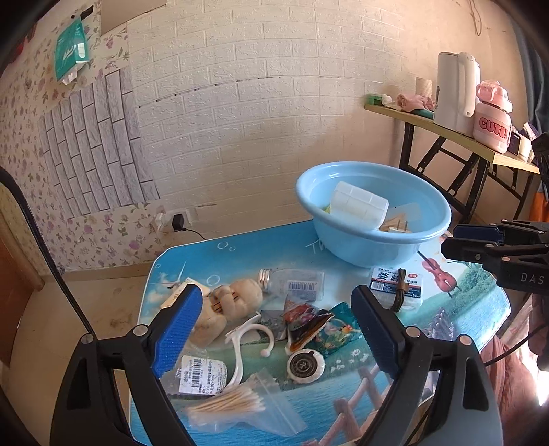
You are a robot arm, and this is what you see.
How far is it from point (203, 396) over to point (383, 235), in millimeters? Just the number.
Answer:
259
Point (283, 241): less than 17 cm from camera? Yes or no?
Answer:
no
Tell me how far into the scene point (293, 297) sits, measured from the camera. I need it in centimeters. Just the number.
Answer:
24.2
